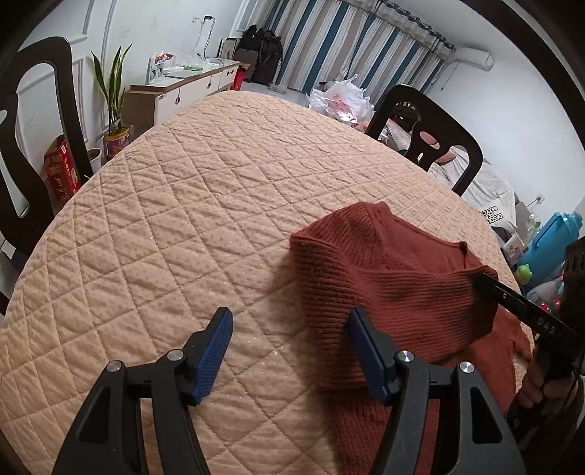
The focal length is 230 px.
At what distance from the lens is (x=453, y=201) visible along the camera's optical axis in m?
0.43

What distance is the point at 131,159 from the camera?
0.16 m

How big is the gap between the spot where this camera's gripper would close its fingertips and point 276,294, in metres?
0.01

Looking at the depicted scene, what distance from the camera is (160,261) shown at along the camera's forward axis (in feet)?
0.41

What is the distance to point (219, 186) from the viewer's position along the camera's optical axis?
0.18 m

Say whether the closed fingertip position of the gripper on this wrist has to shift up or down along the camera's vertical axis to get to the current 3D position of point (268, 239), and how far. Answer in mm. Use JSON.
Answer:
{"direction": "up", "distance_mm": 44}

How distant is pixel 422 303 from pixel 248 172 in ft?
0.63

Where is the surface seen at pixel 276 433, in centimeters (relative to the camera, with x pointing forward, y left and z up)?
(9.1, 0.6, -9.6)

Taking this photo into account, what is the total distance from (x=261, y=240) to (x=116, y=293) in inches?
4.15

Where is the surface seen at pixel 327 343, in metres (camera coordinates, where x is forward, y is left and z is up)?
(0.113, -0.021, -0.050)

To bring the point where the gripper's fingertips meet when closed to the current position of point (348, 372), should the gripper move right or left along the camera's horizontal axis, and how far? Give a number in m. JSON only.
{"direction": "right", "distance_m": 0.032}

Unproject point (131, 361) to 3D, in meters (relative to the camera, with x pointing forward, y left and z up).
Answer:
(0.086, 0.081, -0.057)

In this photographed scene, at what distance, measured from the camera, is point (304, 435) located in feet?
0.31

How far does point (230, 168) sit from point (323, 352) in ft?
0.57

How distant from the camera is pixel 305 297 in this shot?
12.8 cm

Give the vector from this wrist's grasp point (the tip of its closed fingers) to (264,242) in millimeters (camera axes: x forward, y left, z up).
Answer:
(30, 17, 41)

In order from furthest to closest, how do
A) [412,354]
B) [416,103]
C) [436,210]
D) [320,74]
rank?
[320,74] > [416,103] > [436,210] > [412,354]

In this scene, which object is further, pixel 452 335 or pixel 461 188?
pixel 461 188

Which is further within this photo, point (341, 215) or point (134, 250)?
point (341, 215)

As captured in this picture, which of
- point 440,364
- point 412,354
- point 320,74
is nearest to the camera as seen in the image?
point 412,354

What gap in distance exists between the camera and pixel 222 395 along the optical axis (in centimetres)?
9.5

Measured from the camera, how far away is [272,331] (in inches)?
4.93

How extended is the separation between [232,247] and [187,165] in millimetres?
98

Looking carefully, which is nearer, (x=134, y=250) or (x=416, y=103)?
(x=134, y=250)

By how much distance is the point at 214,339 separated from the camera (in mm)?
88

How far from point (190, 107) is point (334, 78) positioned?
3.87 m

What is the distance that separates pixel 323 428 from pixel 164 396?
94 millimetres
